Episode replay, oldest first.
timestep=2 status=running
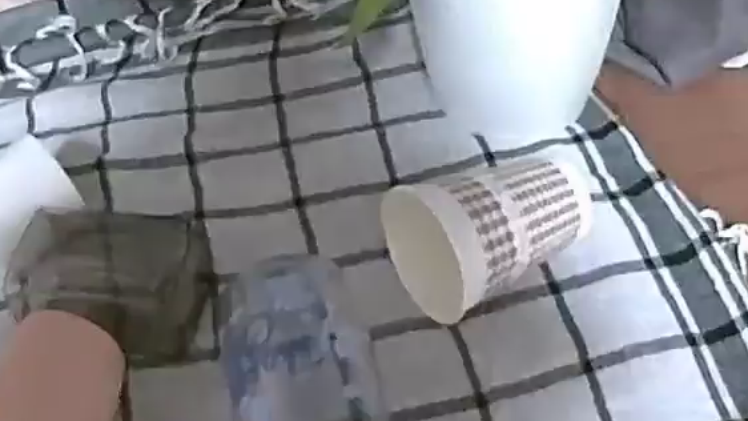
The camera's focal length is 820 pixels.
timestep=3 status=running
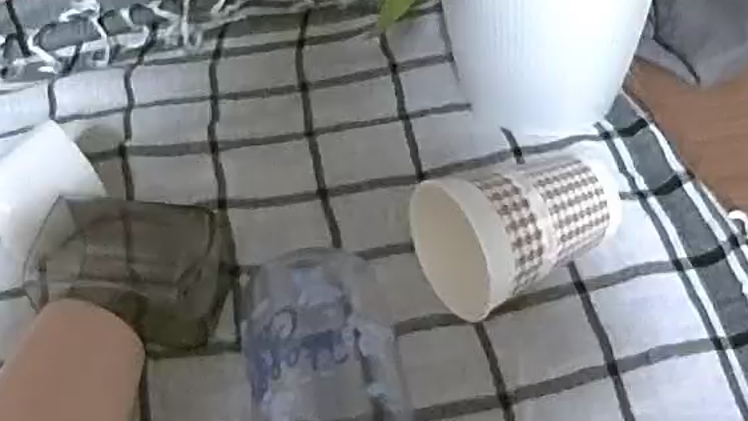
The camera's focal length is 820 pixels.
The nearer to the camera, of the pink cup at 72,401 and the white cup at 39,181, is the pink cup.
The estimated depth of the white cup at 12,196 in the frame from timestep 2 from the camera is 0.436 metres.
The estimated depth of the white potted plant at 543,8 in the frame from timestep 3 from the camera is 0.431 metres.
